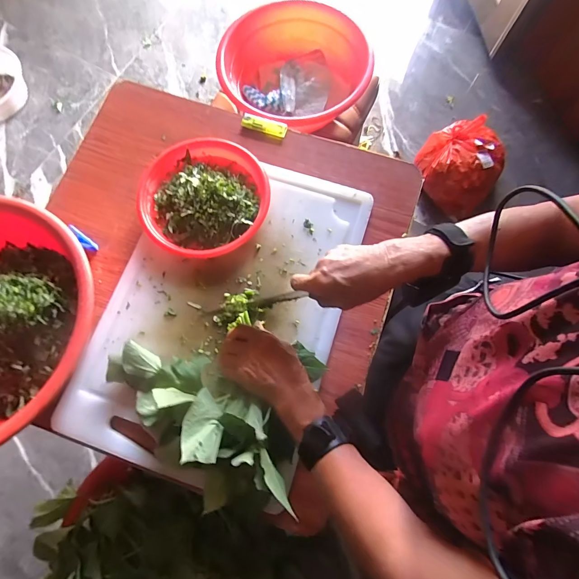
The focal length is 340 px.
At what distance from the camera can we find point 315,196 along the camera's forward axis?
55.9 cm

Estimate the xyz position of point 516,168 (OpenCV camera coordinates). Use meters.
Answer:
(0.837, -0.446, 1.234)

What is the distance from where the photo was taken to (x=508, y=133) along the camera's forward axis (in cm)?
130.3

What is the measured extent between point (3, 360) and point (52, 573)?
33.7 cm

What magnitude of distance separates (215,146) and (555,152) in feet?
4.23

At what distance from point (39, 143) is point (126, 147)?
0.88 meters

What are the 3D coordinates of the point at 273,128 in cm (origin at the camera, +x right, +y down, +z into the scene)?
(-3.0, -29.2, 60.9)

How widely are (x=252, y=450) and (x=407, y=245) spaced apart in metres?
0.30

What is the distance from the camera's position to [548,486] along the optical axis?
0.20 meters

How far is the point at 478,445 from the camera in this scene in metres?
0.24

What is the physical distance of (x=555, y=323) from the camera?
243mm

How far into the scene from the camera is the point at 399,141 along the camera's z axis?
126.0 cm

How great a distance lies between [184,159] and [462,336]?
1.629 feet

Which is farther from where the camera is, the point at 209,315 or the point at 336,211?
the point at 336,211

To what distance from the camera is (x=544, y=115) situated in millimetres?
1330

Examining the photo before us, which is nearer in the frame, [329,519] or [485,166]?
[329,519]

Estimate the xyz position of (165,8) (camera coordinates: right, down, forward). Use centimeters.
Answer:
(-52.9, -119.9, 143.2)

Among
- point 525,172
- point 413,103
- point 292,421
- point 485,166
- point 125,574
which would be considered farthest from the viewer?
point 413,103

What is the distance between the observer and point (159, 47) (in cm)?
139.8

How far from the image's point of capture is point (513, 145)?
1.28 metres

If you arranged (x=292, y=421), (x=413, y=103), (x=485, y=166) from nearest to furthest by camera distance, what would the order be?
(x=292, y=421) → (x=485, y=166) → (x=413, y=103)

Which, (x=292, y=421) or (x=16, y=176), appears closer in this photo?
(x=292, y=421)

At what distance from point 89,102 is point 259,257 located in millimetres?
1191
